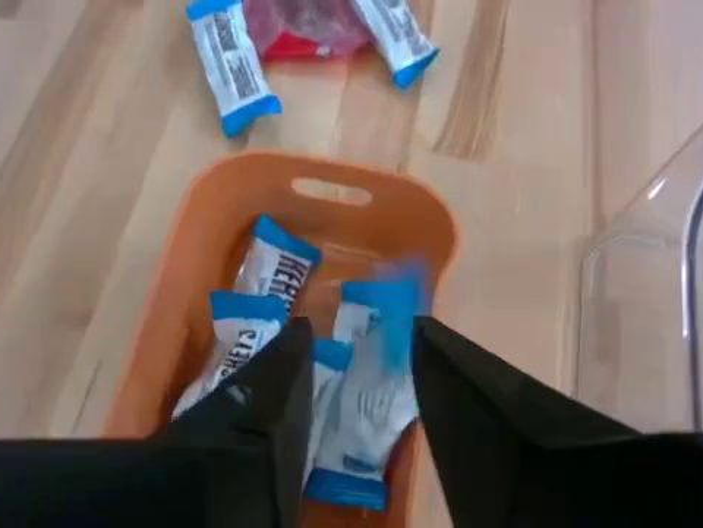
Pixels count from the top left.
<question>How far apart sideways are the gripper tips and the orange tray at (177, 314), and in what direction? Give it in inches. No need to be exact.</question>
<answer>The lateral move that lines the hand up with the orange tray at (177, 314) is 3 in to the left.</answer>
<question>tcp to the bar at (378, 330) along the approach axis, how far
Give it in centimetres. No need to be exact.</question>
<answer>In the pointing direction, the distance still to close between the jaws and the bar at (378, 330) is 8 cm.</answer>
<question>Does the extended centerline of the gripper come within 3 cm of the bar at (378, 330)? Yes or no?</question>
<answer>no</answer>
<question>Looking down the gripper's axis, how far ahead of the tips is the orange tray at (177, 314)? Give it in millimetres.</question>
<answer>Only counting the approach direction, the orange tray at (177, 314) is forward of the fingertip plane by 65 mm.</answer>
